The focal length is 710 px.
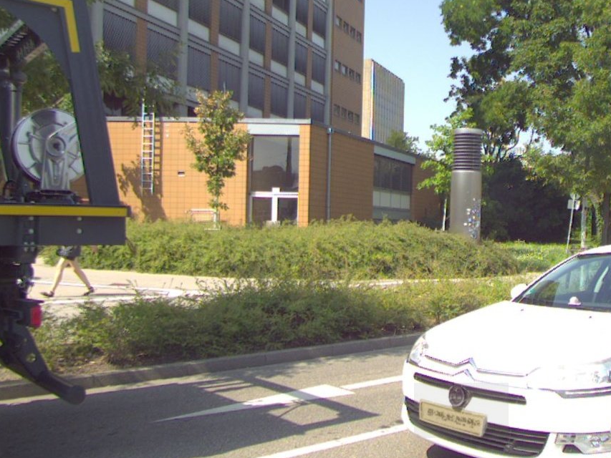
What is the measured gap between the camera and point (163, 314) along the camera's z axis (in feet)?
28.1

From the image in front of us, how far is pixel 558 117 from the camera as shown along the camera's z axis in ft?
46.6

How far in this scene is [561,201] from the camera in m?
44.5

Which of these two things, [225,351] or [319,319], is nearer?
[225,351]

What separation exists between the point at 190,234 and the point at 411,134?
191 feet

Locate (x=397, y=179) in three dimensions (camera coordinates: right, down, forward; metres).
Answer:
(4.65, -2.39, 35.39)

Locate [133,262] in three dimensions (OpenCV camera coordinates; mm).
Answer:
(-4637, 878, 19834)

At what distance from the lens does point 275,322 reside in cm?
927

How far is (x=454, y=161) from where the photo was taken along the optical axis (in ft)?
70.4

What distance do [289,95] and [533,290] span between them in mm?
47369

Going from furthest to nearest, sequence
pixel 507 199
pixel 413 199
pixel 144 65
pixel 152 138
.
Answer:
1. pixel 507 199
2. pixel 413 199
3. pixel 152 138
4. pixel 144 65

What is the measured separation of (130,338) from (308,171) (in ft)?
61.7

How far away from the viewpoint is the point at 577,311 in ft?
14.9

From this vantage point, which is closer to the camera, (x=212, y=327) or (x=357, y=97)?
(x=212, y=327)

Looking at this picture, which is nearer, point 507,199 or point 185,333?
point 185,333

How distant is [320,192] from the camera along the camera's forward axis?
2728 cm

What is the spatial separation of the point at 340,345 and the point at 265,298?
3.88 ft

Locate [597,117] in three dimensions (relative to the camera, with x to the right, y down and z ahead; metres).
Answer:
(5.58, -2.05, 13.21)

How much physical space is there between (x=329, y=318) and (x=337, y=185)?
63.5 ft

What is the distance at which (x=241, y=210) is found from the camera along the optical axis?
27.3 metres

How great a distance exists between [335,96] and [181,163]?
3360 cm

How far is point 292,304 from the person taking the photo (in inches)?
364

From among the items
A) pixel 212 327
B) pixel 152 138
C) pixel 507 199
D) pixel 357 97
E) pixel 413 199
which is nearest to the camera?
pixel 212 327
